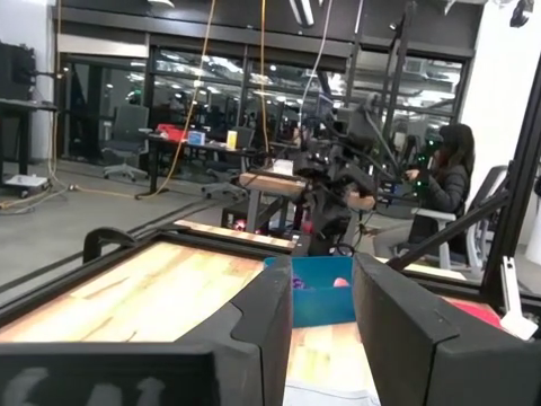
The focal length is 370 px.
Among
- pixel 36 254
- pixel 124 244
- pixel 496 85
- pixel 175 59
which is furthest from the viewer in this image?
pixel 175 59

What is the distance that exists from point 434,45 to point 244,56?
89.84 inches

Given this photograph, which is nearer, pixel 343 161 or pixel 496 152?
pixel 343 161

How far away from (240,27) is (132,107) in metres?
1.67

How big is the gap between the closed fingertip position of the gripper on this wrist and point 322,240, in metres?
0.68

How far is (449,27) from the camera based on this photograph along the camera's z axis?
4180 millimetres

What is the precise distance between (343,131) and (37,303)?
0.55m

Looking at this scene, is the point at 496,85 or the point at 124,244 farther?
the point at 496,85

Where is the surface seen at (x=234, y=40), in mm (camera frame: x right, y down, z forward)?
(-425, -1971, 4451)

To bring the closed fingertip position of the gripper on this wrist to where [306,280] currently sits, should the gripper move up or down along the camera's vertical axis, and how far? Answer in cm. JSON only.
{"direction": "down", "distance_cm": 11.8}

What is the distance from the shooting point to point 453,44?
4.19 metres

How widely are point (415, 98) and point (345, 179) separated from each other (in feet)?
13.94

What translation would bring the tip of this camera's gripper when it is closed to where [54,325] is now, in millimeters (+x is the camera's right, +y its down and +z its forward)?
(-291, 137, 366)

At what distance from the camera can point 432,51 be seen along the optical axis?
13.910ft

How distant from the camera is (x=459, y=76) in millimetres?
4181

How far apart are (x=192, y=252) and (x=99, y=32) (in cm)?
485.6

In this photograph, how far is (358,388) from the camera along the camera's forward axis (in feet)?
1.41

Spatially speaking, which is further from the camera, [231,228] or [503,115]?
[503,115]

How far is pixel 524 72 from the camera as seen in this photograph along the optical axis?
3.69 m

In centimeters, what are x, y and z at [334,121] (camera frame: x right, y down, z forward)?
(11.8, -15.0, 67.0)

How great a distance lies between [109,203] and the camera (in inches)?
162.02

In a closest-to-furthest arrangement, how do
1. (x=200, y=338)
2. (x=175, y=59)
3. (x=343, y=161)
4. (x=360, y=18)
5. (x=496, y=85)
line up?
(x=200, y=338) < (x=343, y=161) < (x=496, y=85) < (x=360, y=18) < (x=175, y=59)

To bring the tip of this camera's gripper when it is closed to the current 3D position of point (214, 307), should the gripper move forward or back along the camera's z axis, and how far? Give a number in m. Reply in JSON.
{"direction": "forward", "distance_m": 0.467}

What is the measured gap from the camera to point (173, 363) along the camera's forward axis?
0.117 ft

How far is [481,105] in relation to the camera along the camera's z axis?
395.5 centimetres

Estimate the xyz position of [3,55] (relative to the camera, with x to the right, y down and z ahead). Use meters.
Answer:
(-2.515, -1.389, 3.545)

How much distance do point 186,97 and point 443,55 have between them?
3162 mm
